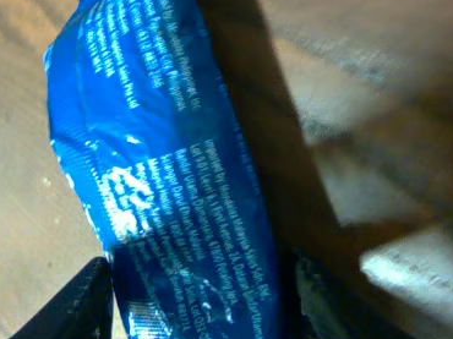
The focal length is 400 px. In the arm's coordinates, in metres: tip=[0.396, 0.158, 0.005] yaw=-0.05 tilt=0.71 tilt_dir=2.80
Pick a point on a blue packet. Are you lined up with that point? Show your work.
Blue packet: pixel (148, 142)
Spot straight below the gripper: (189, 286)
Offset right in the image ≈ -0.002 m
Offset up in the image ≈ 0.037 m
Image right, in the arm's axes = (cos(yaw), sin(yaw)) = (cos(-0.05), sin(-0.05)) = (0.999, -0.050)
Image up, in the arm's axes = (-sin(yaw), cos(yaw)) = (0.050, 0.999)
Move = offset right * image right + offset up * image up = -0.002 * (0.999, -0.050) + 0.037 * (0.050, 0.999) = (0.000, 0.037) m
New position = tip + move = (0.396, 0.158) + (0.000, 0.037) = (0.396, 0.195) m
Length of the move = sqrt(0.000^2 + 0.037^2) = 0.037 m
Lined up (within 0.02 m)? 0.037 >= 0.02, so no
